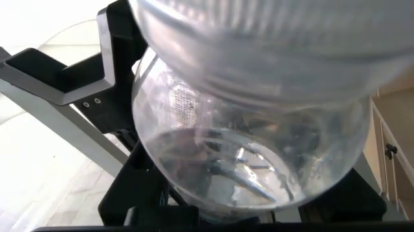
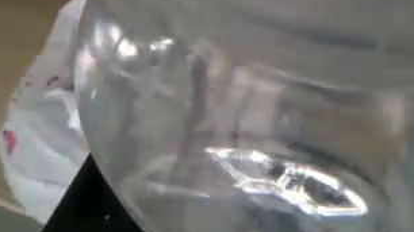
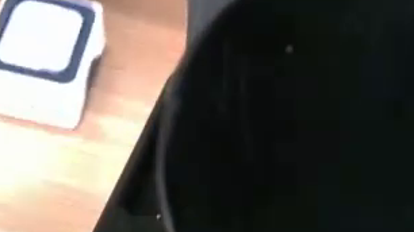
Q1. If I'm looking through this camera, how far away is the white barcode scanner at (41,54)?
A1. Roughly 42.1 centimeters.

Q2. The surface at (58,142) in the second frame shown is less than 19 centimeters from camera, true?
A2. No.

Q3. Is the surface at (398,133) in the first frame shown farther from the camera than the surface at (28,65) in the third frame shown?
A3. Yes.

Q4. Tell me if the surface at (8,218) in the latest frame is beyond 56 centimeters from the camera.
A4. No.

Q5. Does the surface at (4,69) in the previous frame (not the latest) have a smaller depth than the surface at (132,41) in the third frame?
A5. No.

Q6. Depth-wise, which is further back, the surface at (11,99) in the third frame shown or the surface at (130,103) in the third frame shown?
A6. The surface at (130,103) in the third frame shown.

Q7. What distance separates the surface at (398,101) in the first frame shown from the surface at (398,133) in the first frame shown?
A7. Roughly 13.1 centimeters.

